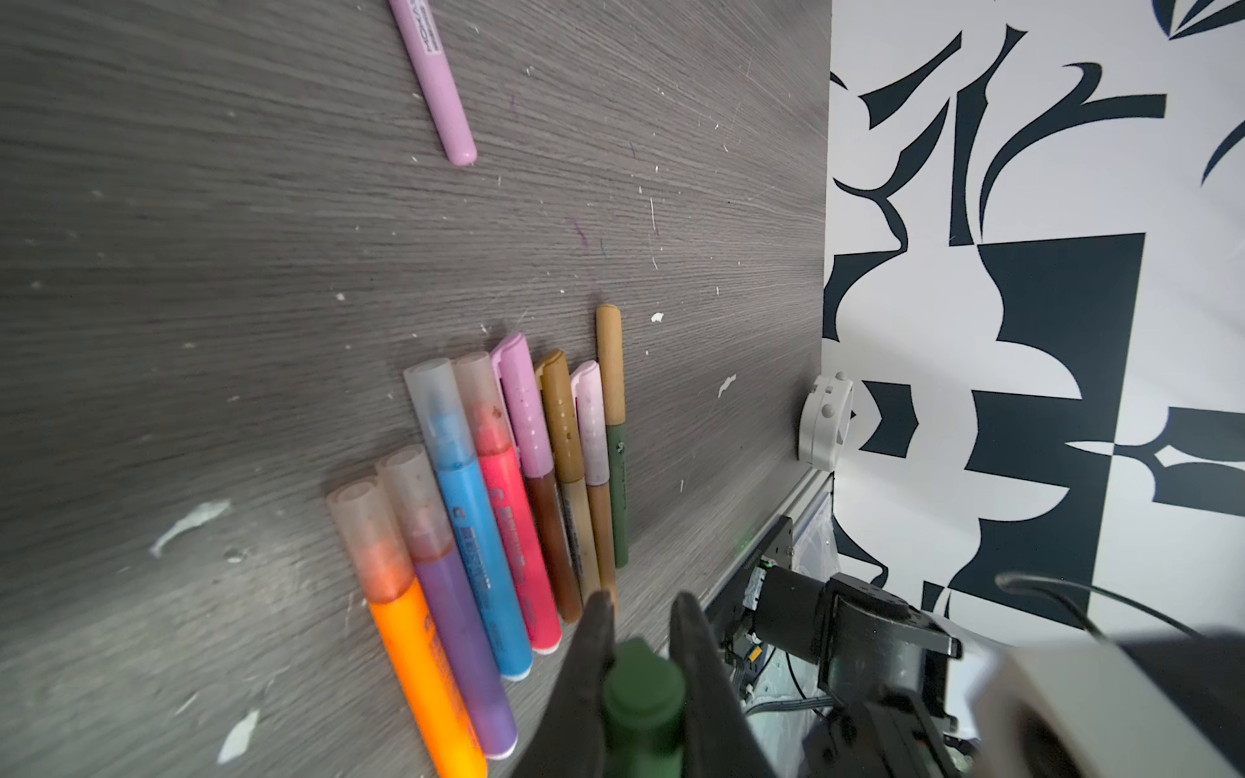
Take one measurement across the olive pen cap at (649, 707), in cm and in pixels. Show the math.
True size ~ 1.2 cm
Opposite edges: (603, 707), (684, 707)
Apparent size = 684 - 603 = 81 px
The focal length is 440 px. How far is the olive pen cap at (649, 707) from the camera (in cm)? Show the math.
Depth = focal length * true size / apparent size = 440 * 1.2 / 81 = 6.5 cm
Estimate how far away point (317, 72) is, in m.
0.13
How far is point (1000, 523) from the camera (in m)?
0.55
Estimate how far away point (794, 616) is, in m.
0.36
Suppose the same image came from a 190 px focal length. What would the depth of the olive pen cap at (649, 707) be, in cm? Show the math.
Depth = focal length * true size / apparent size = 190 * 1.2 / 81 = 2.8 cm
